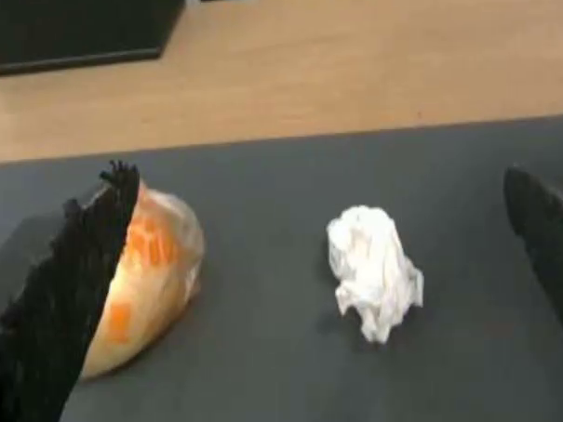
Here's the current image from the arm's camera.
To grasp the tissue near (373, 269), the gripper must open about 3.8 centimeters.
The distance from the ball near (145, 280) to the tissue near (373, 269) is 11.5 centimeters.
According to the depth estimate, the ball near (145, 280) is 22.8 centimeters from the camera.
